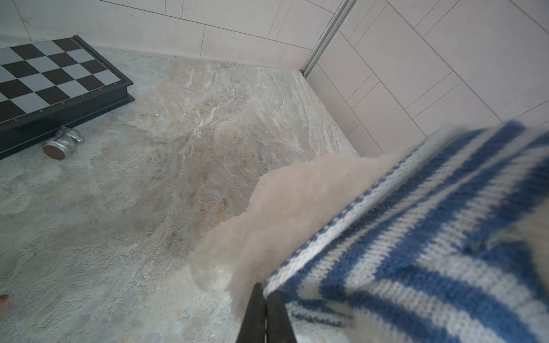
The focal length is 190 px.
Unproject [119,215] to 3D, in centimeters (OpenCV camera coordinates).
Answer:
(-21.6, 4.5, 28.5)

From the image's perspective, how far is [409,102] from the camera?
0.605 metres

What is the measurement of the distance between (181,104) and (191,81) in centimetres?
8.7

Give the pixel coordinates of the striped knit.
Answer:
(416, 237)

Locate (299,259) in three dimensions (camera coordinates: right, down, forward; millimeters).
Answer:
(15, 32, 86)

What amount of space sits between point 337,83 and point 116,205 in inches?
31.26

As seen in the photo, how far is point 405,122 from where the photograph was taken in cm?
62.7

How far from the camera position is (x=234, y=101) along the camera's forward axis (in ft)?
1.708

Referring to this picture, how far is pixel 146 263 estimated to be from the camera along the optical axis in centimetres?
27.4

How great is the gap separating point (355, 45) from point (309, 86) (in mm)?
194

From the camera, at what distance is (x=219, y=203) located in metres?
0.366

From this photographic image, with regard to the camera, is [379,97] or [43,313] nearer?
[43,313]

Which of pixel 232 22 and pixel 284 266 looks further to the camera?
pixel 232 22

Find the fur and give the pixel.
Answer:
[282, 208]

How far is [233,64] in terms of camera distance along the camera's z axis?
59.3 centimetres

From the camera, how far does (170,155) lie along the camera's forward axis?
36.6cm

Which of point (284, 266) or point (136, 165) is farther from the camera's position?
point (136, 165)

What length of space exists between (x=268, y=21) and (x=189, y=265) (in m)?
0.646

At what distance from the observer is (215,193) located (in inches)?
14.60
